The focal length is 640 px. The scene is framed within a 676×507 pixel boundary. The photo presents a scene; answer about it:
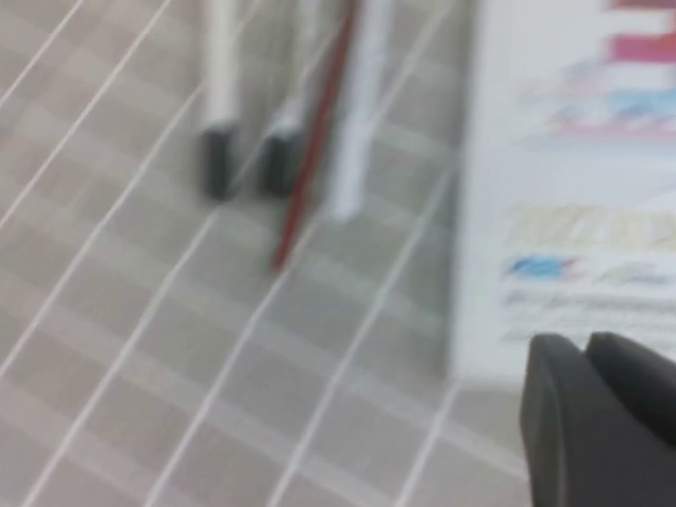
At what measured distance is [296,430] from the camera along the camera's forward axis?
0.285 meters

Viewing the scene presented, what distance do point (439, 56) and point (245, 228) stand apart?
143mm

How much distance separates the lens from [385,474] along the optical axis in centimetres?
27.6

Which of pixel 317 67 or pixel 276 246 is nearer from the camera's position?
pixel 276 246

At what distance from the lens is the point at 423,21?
359 mm

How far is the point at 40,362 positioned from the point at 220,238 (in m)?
0.102

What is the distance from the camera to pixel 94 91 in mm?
362

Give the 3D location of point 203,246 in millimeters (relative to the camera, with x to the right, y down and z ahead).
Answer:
(-63, -7, 320)

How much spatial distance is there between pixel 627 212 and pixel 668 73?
8.0cm

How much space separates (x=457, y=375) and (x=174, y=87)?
0.220 metres

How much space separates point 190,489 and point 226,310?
8.1 cm

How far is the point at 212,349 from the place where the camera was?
0.299m

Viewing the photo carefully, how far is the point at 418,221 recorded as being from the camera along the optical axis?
319mm

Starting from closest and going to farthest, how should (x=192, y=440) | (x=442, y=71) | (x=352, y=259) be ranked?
(x=192, y=440) → (x=352, y=259) → (x=442, y=71)

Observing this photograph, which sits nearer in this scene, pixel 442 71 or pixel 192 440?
pixel 192 440

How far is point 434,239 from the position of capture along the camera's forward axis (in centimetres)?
31.5

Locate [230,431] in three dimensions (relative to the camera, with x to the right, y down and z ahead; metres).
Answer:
(-0.044, 0.077, 0.287)

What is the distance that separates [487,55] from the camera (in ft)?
1.084

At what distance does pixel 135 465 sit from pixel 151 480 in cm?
1.0

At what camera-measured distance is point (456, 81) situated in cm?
34.4

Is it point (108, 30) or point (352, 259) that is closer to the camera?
point (352, 259)

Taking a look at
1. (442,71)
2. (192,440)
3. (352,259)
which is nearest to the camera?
(192,440)

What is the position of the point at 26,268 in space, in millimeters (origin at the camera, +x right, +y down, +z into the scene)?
(-152, 4, 324)
